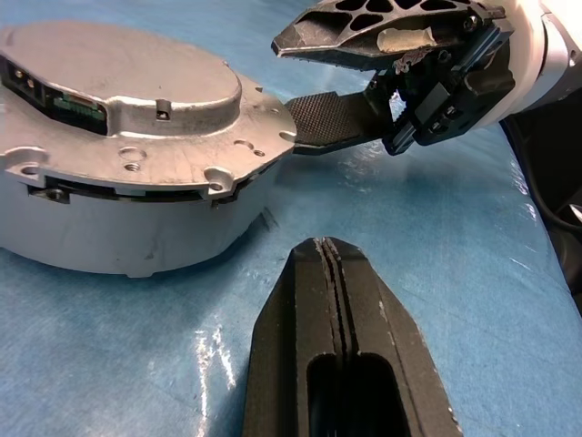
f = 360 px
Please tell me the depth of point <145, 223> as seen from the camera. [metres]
0.080m.
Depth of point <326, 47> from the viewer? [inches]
4.3in.
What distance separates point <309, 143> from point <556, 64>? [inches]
4.5in.
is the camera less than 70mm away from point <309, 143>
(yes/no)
No.
